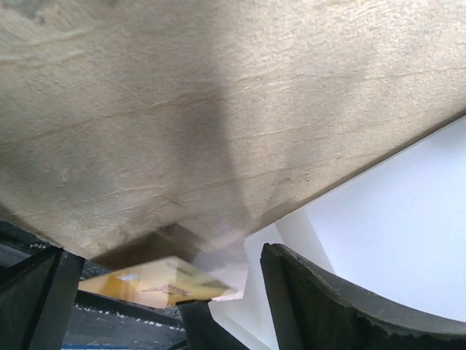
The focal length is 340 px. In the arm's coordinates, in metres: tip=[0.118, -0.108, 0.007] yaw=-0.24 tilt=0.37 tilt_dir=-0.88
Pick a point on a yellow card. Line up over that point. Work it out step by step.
Yellow card: pixel (183, 282)
Spot straight below the gripper: (170, 239)
Gap right in the picture ≈ 0.003 m
Gap up in the picture ≈ -0.051 m
Picture right, in the arm's axes = (cos(yaw), sin(yaw)) = (cos(-0.24), sin(-0.24)) = (0.971, -0.238)
Picture up, in the arm's axes = (-sin(yaw), cos(yaw)) = (0.238, 0.971)
Move = gap right × picture right + gap up × picture up = 0.003 × (0.971, -0.238) + (-0.051) × (0.238, 0.971) = (-0.009, -0.050) m
Goal = tip + move = (0.118, -0.108) + (-0.009, -0.050) = (0.109, -0.158) m
Distance to move = √((-0.009)² + (-0.050)²) = 0.051 m
Lined up before the move (within 0.02 m)? 0.051 ≥ 0.02, so no
